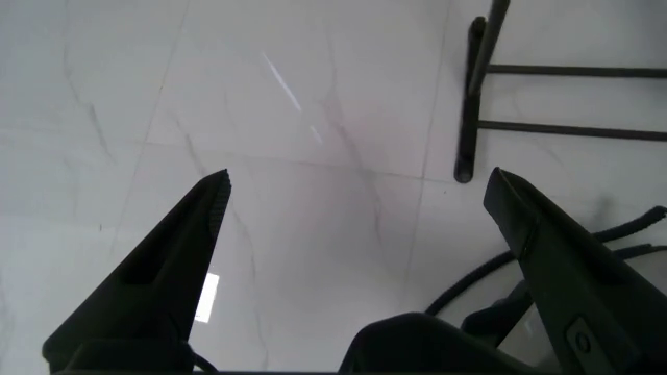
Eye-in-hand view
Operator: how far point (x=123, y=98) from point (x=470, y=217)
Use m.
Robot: 1.011 m
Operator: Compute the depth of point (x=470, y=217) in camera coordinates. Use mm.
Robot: 738 mm
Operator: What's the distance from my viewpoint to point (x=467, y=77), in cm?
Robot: 79.1 cm
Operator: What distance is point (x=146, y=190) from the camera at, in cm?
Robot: 89.9 cm
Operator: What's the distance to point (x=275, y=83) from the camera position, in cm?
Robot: 90.6 cm
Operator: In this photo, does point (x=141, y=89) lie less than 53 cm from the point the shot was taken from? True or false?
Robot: False
